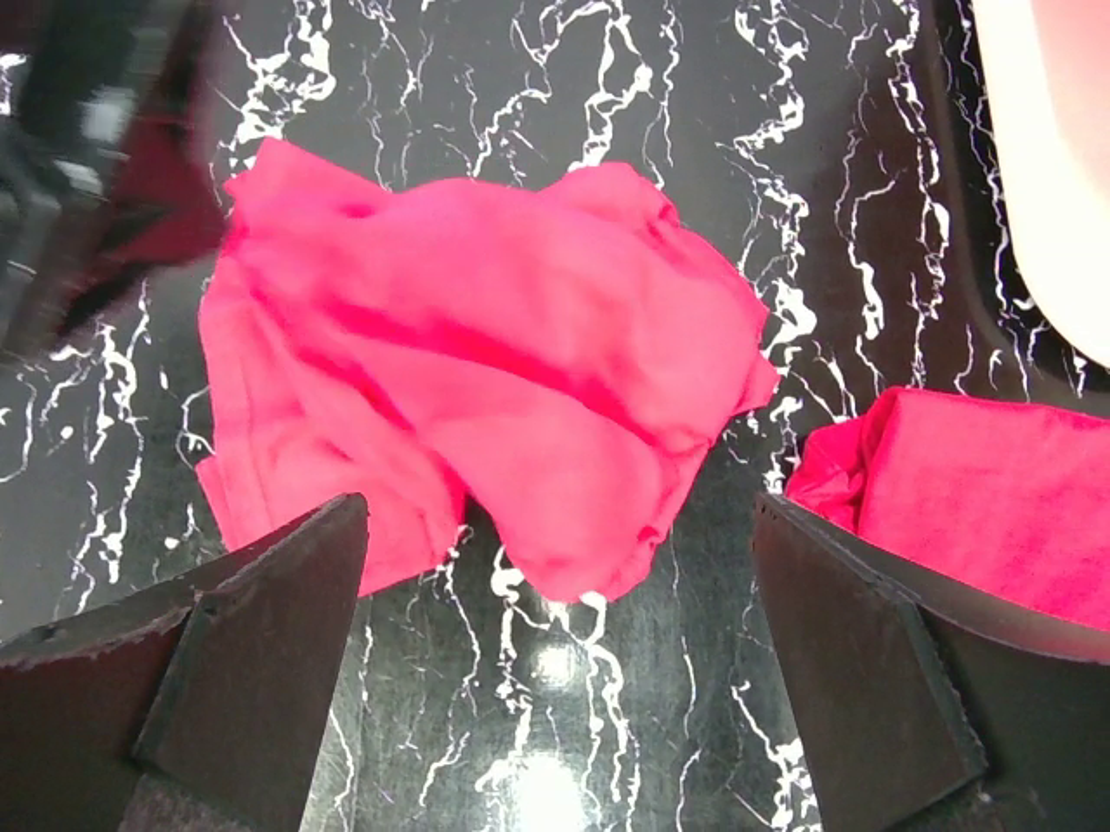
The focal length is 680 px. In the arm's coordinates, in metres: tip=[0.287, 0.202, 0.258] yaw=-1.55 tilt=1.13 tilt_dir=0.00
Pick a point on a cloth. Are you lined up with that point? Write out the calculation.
Cloth: pixel (541, 354)
Going straight down, the gripper lands at: (544, 564)
Offset right in the image ≈ -0.001 m
Offset up in the image ≈ 0.107 m
Image right, in the arm's axes = (cos(yaw), sin(yaw)) = (cos(-1.55), sin(-1.55)) = (0.021, -1.000)
Image up, in the arm's axes = (-sin(yaw), cos(yaw)) = (1.000, 0.021)
Move = offset right × image right + offset up × image up = -0.001 × (0.021, -1.000) + 0.107 × (1.000, 0.021) = (0.107, 0.003) m
Goal = tip + move = (0.287, 0.202) + (0.107, 0.003) = (0.394, 0.205) m
Distance to move = √(0.107² + 0.003²) = 0.107 m
Lined up (within 0.02 m)? 0.107 ≥ 0.02, so no
